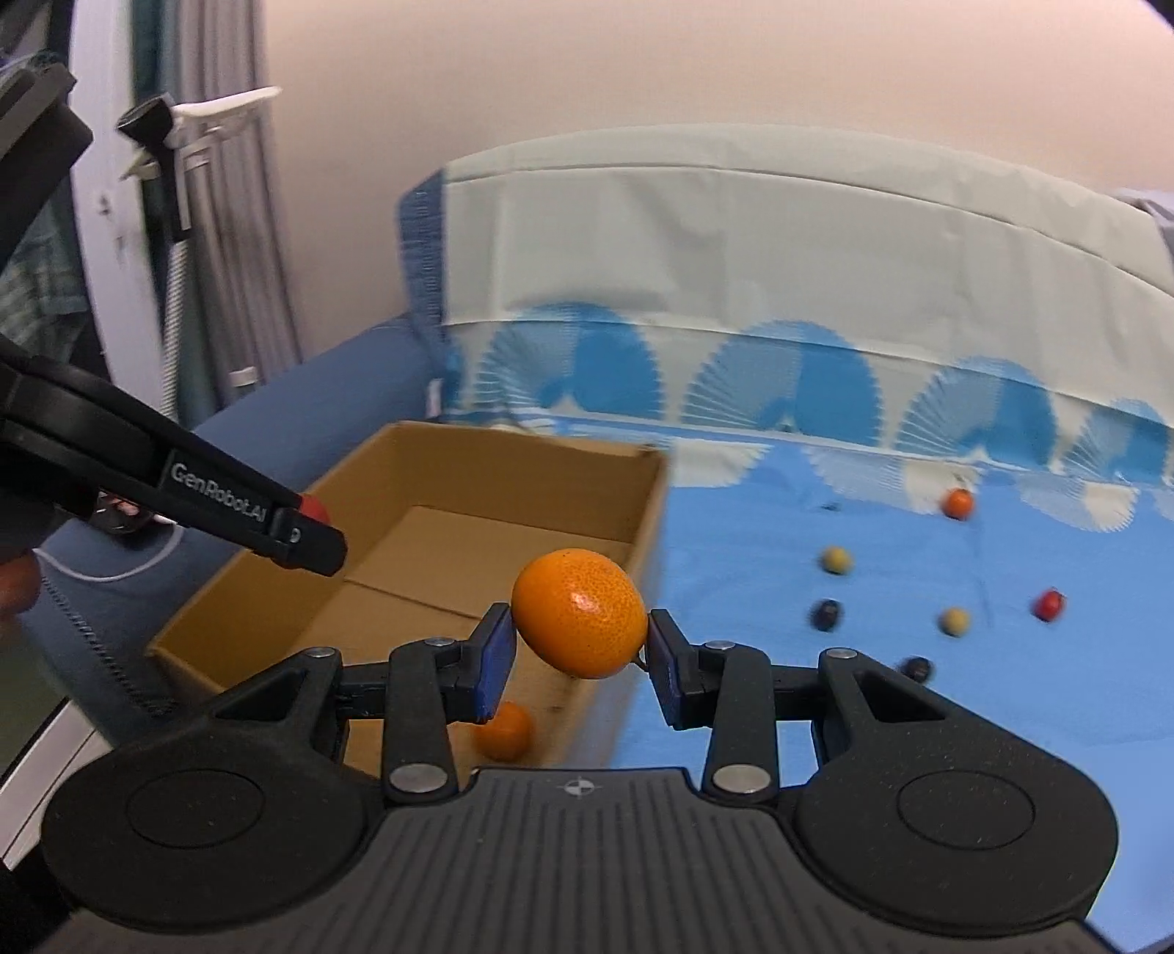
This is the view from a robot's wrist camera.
**Robot gripper fingers open to 2 cm: is the orange fruit at <577, 607> narrow enough to fit between them? Format: JSON**
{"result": false}

**To get the small orange at <507, 737> onto the cardboard box at <442, 511>, is the required image direction down or up? Format: JSON**
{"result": "up"}

**does moving the small orange at <507, 737> to the cardboard box at <442, 511> mean bringing it closer to the camera or farther from the camera? Format: JSON**
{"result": "farther"}

**Destination is the orange fruit at <577, 607>. Moving the cardboard box at <442, 511> there: closer to the camera or farther from the camera? Format: JSON**
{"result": "closer"}

